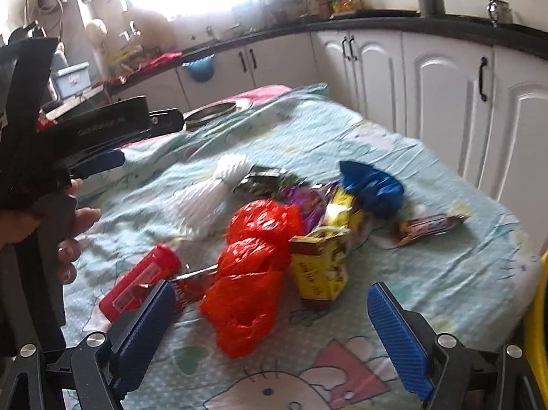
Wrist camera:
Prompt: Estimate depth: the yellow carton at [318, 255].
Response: 17 cm.

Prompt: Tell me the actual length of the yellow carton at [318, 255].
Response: It comes to about 6 cm.

